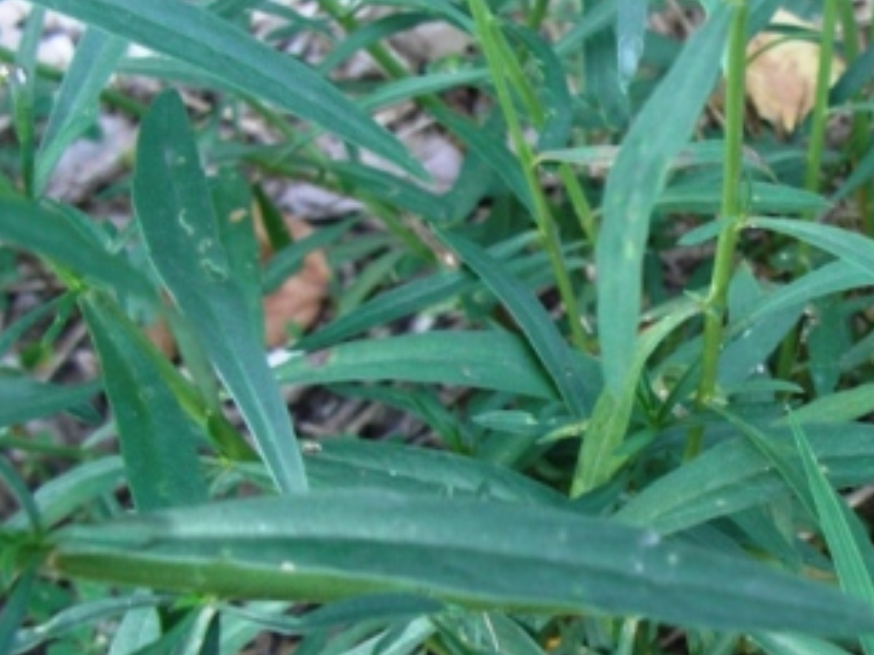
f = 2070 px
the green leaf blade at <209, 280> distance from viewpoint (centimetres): 27.6
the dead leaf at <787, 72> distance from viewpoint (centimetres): 49.0
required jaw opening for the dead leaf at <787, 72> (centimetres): 2.1
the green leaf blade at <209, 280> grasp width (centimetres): 1.0
